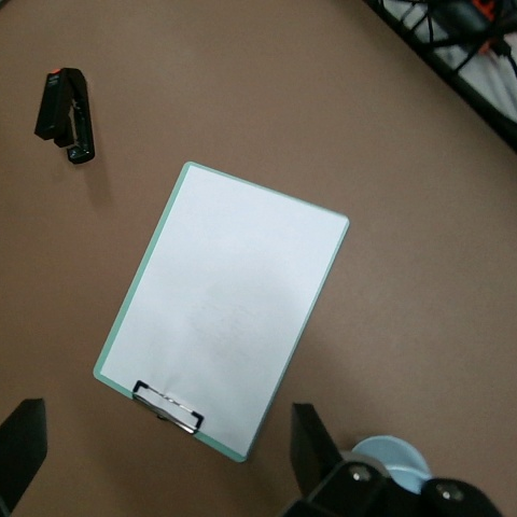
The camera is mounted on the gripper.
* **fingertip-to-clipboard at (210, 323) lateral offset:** right 27 mm
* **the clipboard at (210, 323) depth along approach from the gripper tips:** 341 mm
